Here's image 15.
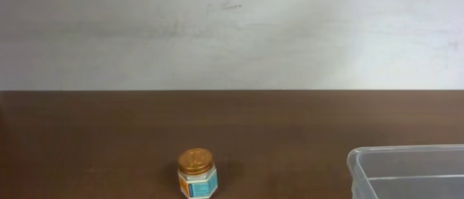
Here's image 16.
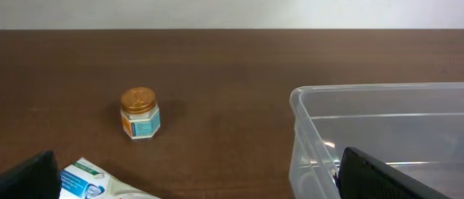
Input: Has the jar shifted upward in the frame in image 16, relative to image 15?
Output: yes
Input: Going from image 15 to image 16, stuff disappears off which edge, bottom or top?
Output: top
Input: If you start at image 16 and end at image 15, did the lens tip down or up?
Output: up
